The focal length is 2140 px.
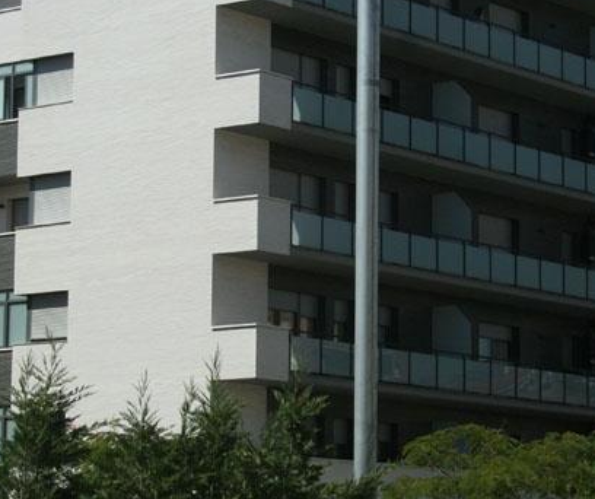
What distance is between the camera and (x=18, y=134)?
2036 inches

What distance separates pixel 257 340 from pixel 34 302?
6543 millimetres

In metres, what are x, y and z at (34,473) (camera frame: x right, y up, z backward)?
(-3.29, -2.80, -26.90)

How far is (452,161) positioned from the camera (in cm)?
5332

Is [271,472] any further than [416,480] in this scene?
No

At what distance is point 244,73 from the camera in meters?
48.3

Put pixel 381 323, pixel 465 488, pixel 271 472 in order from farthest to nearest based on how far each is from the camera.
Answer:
pixel 381 323 → pixel 465 488 → pixel 271 472

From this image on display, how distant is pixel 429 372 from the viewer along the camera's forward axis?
52248 millimetres

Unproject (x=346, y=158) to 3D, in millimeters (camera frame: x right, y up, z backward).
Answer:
(1191, 2221, -52140)

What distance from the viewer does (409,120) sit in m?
52.3

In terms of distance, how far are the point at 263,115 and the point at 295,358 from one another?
550 centimetres

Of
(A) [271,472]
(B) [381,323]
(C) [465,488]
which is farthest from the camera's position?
(B) [381,323]

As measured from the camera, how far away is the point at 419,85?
54.9 meters

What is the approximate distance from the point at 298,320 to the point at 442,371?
4242mm

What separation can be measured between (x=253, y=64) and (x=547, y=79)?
34.3 ft

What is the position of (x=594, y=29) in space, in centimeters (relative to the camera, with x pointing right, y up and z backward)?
(841, 622, -6041)

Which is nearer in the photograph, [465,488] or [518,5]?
[465,488]

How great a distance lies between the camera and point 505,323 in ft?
187

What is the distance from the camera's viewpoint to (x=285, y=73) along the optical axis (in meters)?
50.7

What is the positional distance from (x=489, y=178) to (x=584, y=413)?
6.99 m

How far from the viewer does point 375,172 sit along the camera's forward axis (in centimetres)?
2488

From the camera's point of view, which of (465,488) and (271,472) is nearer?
(271,472)

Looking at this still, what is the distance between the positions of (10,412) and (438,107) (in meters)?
27.9
